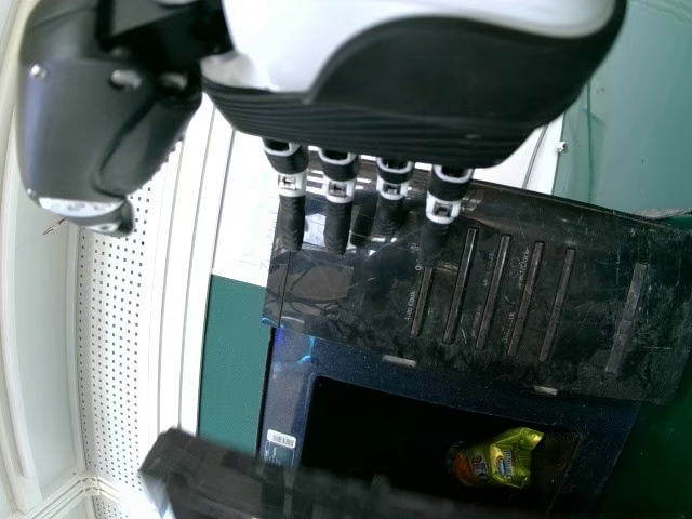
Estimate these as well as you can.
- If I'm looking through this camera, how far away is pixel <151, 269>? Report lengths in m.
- 0.753 m.
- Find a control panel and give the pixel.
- <477, 288>
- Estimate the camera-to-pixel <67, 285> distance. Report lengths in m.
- 0.779 m.
